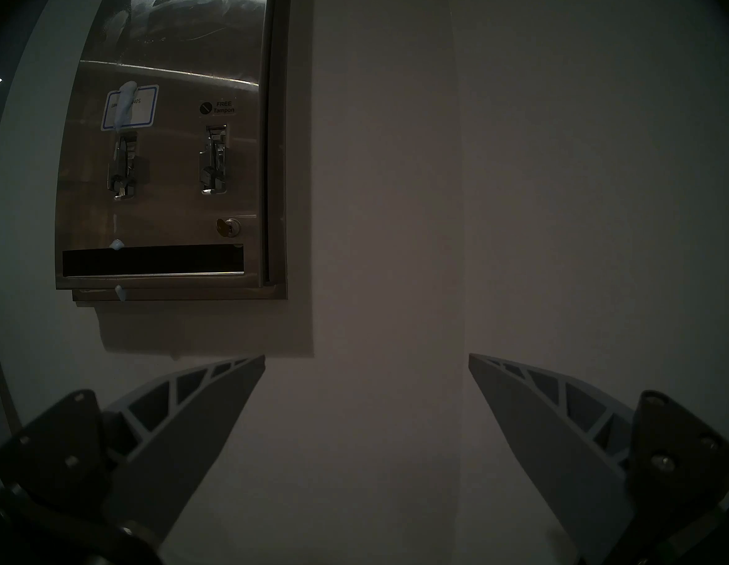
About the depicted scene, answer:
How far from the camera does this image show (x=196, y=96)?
0.339m

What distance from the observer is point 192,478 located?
70 mm

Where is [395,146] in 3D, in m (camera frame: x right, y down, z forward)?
(0.043, -0.190, 0.412)

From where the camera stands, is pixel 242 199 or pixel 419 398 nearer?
pixel 242 199

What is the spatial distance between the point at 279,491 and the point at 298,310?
282 millimetres

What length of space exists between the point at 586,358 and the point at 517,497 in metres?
0.254

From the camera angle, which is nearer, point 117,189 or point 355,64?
point 117,189

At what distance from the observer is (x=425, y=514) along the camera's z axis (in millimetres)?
438

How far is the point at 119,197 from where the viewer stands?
0.341 metres

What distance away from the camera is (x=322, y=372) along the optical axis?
1.386 ft

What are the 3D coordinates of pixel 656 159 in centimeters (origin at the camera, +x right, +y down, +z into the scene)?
(43.3, -18.0, 35.6)

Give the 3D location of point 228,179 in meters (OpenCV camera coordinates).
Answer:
(-0.163, -0.123, 0.348)

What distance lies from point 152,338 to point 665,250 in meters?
0.786

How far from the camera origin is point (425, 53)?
0.406 meters

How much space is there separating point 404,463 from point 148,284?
43.1 centimetres

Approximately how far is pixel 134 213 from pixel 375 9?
1.486 feet

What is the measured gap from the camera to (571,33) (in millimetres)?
345

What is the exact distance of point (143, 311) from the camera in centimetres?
40.6

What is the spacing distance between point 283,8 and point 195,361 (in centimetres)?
52.1

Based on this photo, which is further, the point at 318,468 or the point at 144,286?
the point at 318,468

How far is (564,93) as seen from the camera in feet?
1.185
